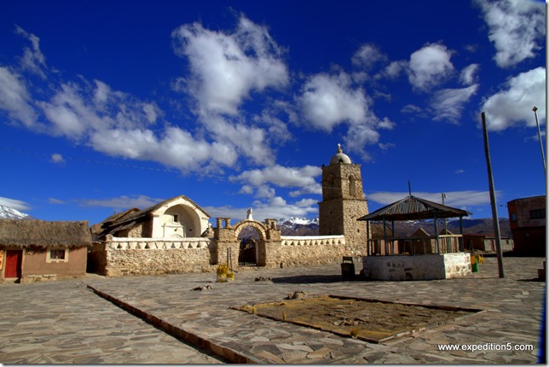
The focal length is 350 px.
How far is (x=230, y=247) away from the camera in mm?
23516

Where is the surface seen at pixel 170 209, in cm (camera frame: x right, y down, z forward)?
(-846, 211, 2862)

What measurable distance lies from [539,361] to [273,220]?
71.6 ft

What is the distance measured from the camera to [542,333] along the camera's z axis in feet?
16.3

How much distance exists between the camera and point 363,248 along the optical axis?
31.6 metres

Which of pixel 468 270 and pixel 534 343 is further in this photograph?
pixel 468 270

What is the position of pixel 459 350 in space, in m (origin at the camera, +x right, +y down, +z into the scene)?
(2.29, 2.06, 4.37)

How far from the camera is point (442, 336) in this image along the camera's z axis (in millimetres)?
5000

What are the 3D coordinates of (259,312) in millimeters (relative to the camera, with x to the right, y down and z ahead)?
(-307, 2655, 7262)

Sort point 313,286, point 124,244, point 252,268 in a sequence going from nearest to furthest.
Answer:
point 313,286 → point 124,244 → point 252,268

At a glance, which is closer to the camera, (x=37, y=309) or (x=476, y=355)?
(x=476, y=355)

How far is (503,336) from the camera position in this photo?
16.0 feet

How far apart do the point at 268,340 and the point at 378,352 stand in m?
1.58

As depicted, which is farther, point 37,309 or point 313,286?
point 313,286

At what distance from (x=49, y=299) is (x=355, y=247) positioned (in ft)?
81.1

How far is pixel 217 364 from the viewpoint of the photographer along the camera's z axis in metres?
4.35

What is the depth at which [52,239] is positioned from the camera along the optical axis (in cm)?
1952

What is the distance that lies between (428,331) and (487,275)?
36.0 feet

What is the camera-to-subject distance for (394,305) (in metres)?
7.93

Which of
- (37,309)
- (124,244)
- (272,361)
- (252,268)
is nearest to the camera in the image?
(272,361)

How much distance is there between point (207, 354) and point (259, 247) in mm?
20916

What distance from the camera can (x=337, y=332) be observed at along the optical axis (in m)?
5.37

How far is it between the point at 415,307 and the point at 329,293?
328 cm
